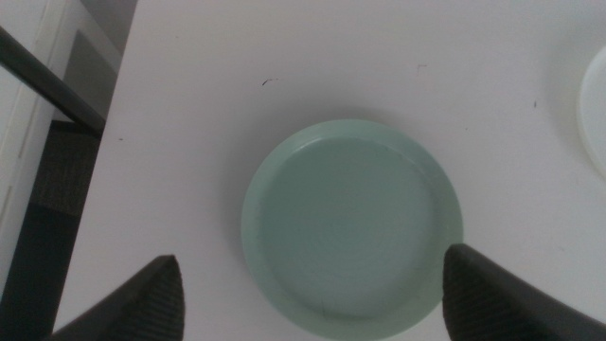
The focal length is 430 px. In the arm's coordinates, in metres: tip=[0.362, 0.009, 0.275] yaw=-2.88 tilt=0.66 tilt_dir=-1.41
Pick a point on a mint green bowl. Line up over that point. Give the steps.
Mint green bowl: pixel (352, 224)
Going straight down, the gripper lands at: (289, 295)
Error right in the image: about 0.056 m
Error up in the image: about 0.058 m
Image right, in the arm's axes = (cos(yaw), sin(yaw)) = (cos(-2.88), sin(-2.88)) = (-0.966, -0.259)
Image up, in the arm's axes = (-sin(yaw), cos(yaw)) = (0.259, -0.966)
Move = error right * image right + error up * image up = 0.056 * (-0.966, -0.259) + 0.058 * (0.259, -0.966) = (-0.039, -0.071) m
Goal = tip + move = (0.362, 0.009) + (-0.039, -0.071) = (0.323, -0.062) m
Distance to move = sqrt((-0.039)^2 + (-0.071)^2) = 0.081 m
Already lined up (within 0.02 m)? 0.081 >= 0.02, so no
